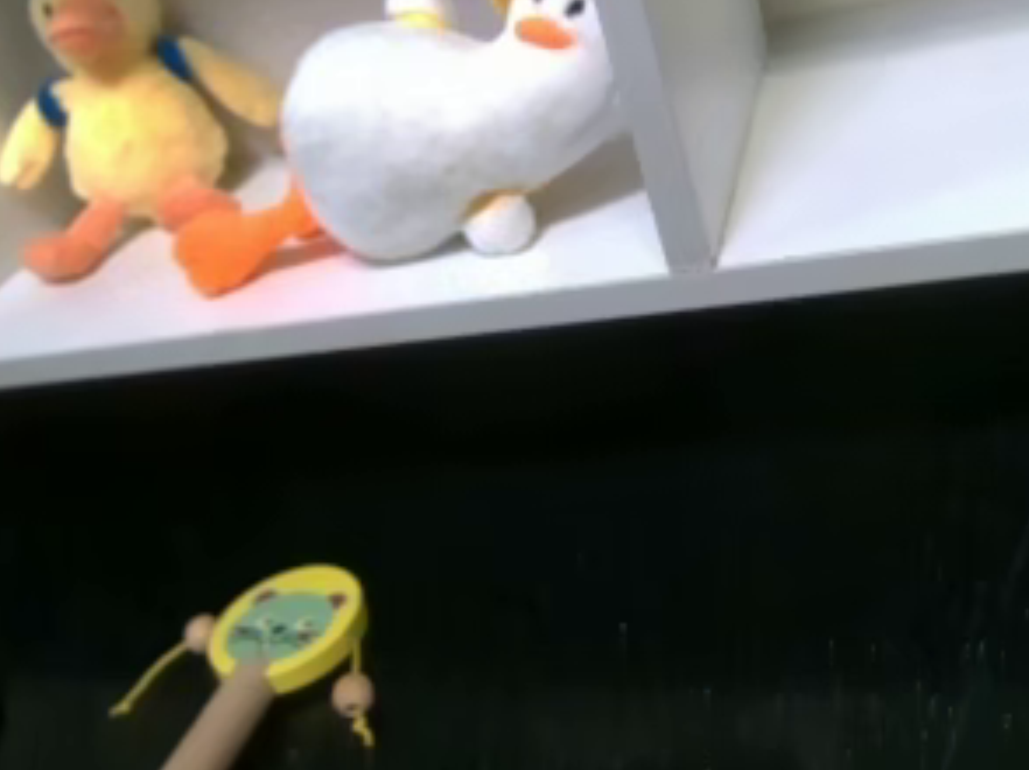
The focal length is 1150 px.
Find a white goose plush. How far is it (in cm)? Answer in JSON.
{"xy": [435, 120], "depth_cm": 34.6}
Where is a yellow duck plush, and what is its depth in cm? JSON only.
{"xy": [124, 106], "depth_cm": 47.1}
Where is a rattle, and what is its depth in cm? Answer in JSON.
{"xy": [281, 638], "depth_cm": 34.1}
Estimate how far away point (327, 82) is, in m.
0.360
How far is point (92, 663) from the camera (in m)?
0.388
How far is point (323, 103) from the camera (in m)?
0.359
